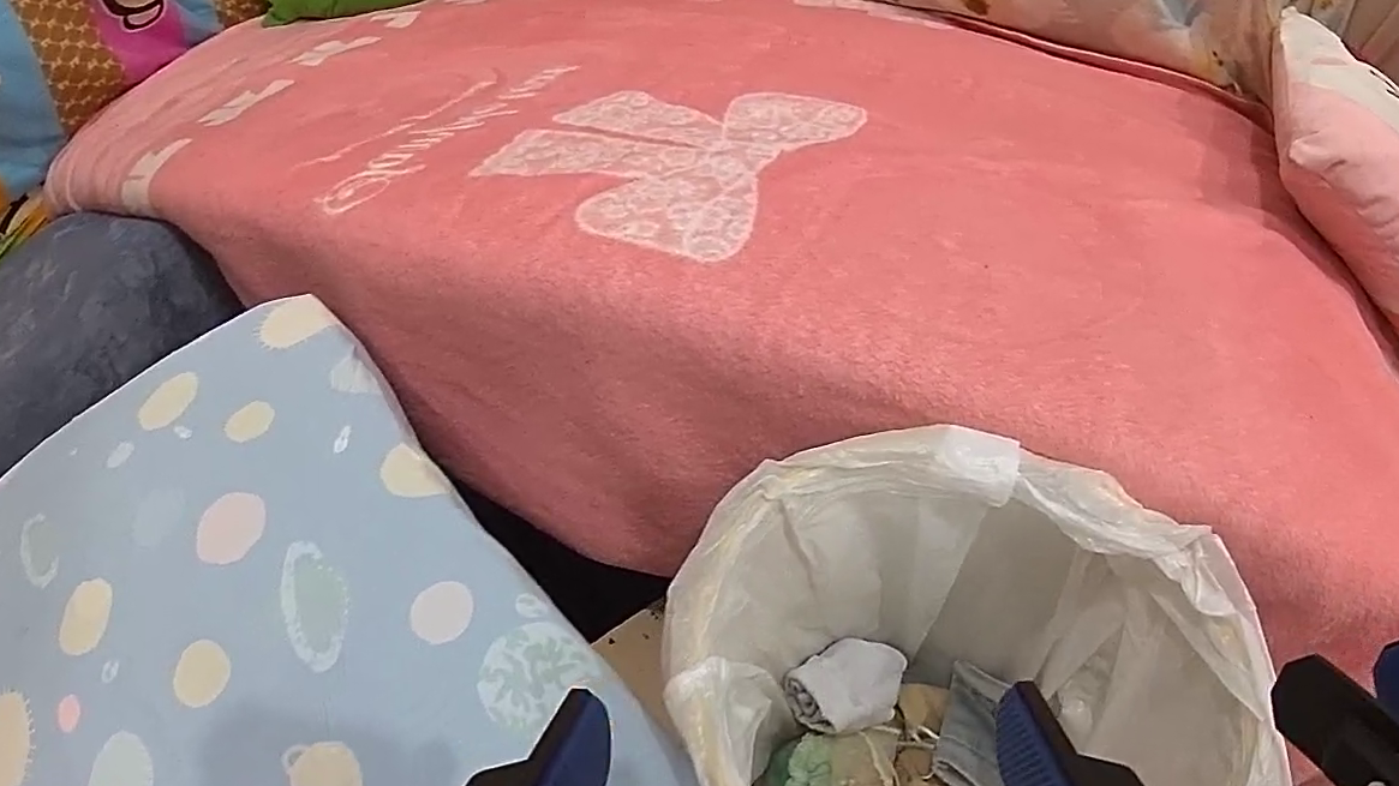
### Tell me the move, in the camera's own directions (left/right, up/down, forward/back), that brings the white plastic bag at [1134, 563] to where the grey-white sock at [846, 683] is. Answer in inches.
left: 5.2 inches / down: 3.0 inches / forward: 3.8 inches

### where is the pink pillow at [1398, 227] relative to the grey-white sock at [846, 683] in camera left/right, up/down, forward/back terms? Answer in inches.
right: 18.1 inches / up: 13.0 inches / back: 0.1 inches

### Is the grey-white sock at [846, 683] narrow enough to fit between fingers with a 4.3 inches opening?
yes

